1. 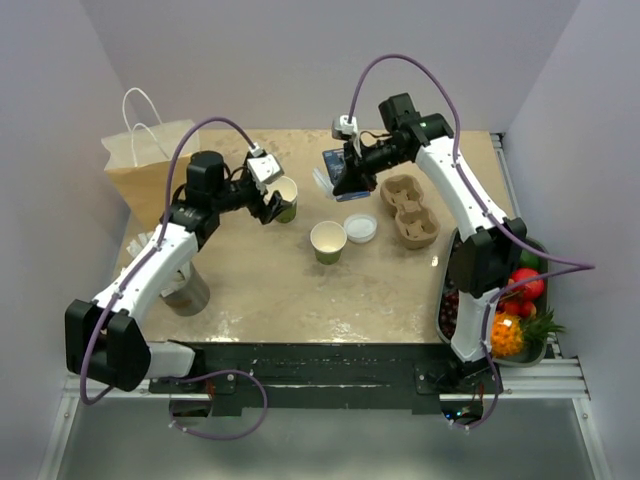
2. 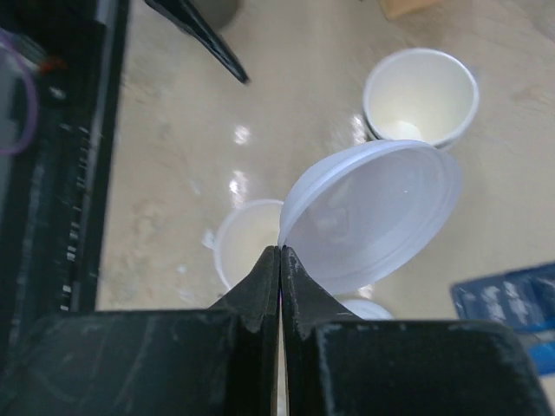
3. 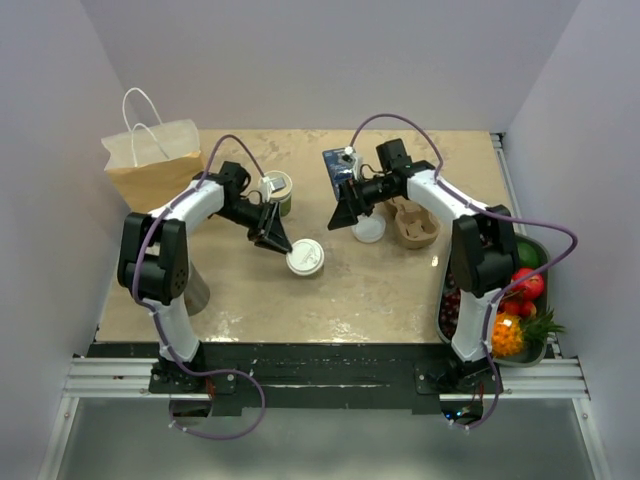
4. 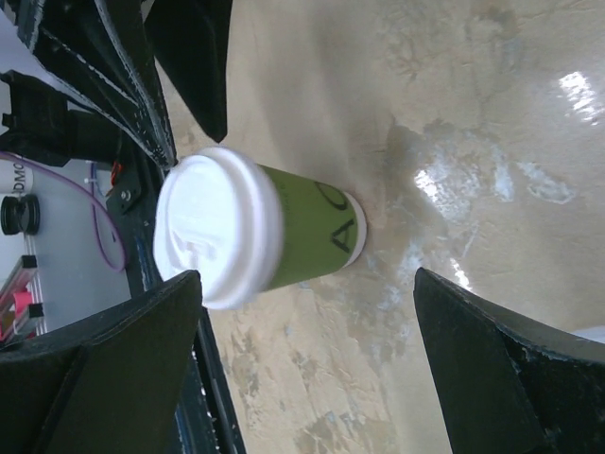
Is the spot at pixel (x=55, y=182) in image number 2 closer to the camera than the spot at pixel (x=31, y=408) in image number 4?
No
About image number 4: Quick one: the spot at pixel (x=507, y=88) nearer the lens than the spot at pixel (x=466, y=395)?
No
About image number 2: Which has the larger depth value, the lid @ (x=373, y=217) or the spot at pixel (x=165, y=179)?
spot at pixel (x=165, y=179)
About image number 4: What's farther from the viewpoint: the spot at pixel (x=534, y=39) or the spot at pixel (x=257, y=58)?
spot at pixel (x=257, y=58)
